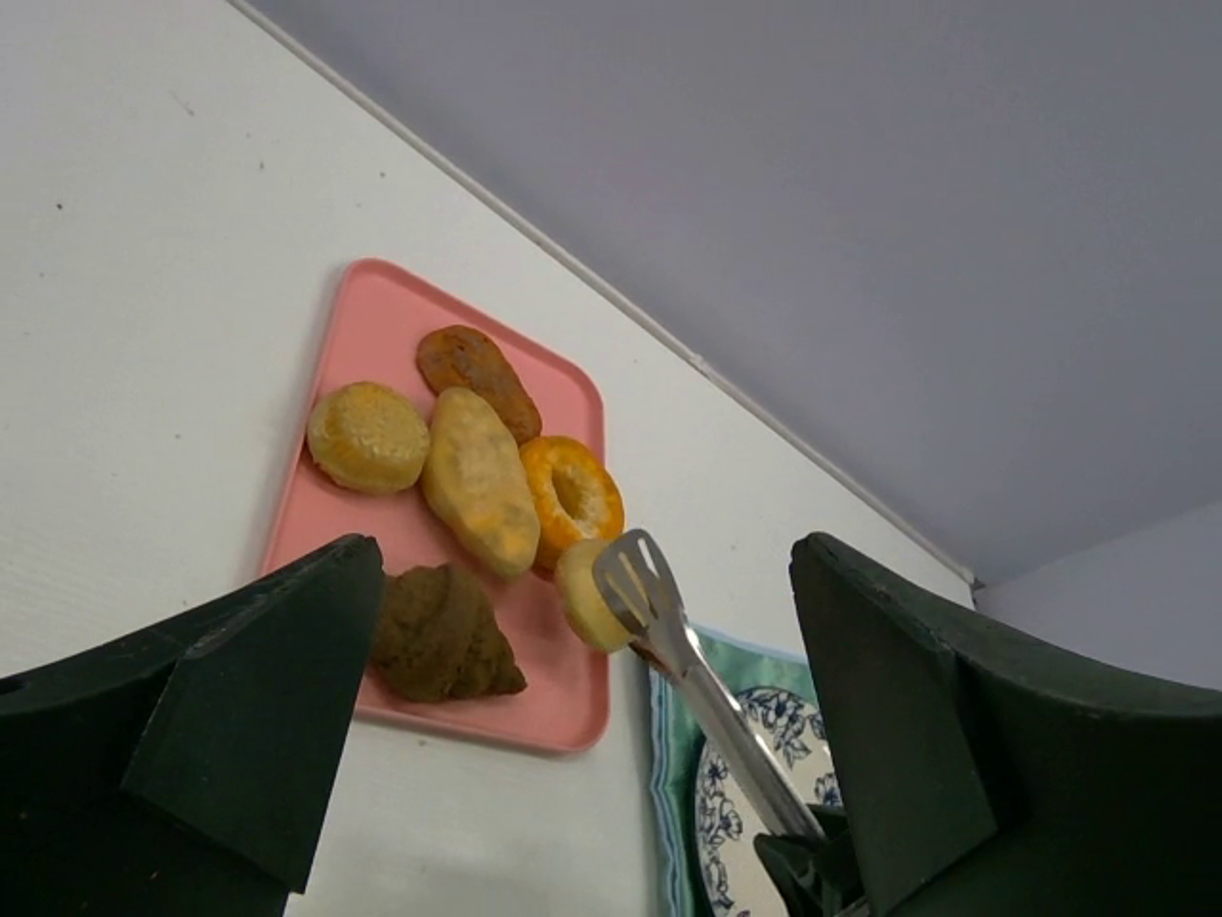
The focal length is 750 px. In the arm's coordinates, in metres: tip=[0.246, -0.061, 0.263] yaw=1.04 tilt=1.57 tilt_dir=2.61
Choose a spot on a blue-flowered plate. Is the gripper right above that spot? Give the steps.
Blue-flowered plate: at (739, 889)
Where the gripper would land: (198, 813)
Gap right in the picture ≈ 0.319 m
Gap up in the picture ≈ 0.006 m (as if seen from straight overhead; perspective puts the point's pixel below the landing spot)
Picture right, in the arm's axes = (cos(yaw), sin(yaw)) = (cos(1.04), sin(1.04)) = (0.506, 0.862)
Picture up, in the arm's axes = (-sin(yaw), cos(yaw)) = (-0.862, 0.506)
Move = gap right * picture right + gap up * picture up = 0.319 * (0.506, 0.862) + 0.006 * (-0.862, 0.506) = (0.156, 0.278) m
Target = tip + move = (0.246, -0.061) + (0.156, 0.278) = (0.402, 0.217) m
Length of the move = sqrt(0.156^2 + 0.278^2) = 0.319 m
Lined up (within 0.02 m)? 0.319 >= 0.02, so no
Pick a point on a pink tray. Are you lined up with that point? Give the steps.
Pink tray: at (388, 306)
Where the gripper would land: (198, 813)
Gap right in the picture ≈ 0.013 m
Gap up in the picture ≈ 0.323 m
Picture right, in the arm's axes = (cos(yaw), sin(yaw)) = (cos(1.04), sin(1.04)) = (0.506, 0.862)
Picture up, in the arm's axes = (-sin(yaw), cos(yaw)) = (-0.862, 0.506)
Move = gap right * picture right + gap up * picture up = 0.013 * (0.506, 0.862) + 0.323 * (-0.862, 0.506) = (-0.272, 0.175) m
Target = tip + move = (0.246, -0.061) + (-0.272, 0.175) = (-0.026, 0.114) m
Length of the move = sqrt((-0.272)^2 + 0.175^2) = 0.323 m
Lined up (within 0.02 m)? 0.323 >= 0.02, so no
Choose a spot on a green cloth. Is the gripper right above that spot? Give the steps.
Green cloth: at (745, 667)
Where the gripper would land: (198, 813)
Gap right in the picture ≈ 0.339 m
Gap up in the picture ≈ 0.156 m
Picture right, in the arm's axes = (cos(yaw), sin(yaw)) = (cos(1.04), sin(1.04)) = (0.506, 0.862)
Picture up, in the arm's axes = (-sin(yaw), cos(yaw)) = (-0.862, 0.506)
Move = gap right * picture right + gap up * picture up = 0.339 * (0.506, 0.862) + 0.156 * (-0.862, 0.506) = (0.037, 0.371) m
Target = tip + move = (0.246, -0.061) + (0.037, 0.371) = (0.283, 0.310) m
Length of the move = sqrt(0.037^2 + 0.371^2) = 0.373 m
Lined up (within 0.02 m)? 0.373 >= 0.02, so no
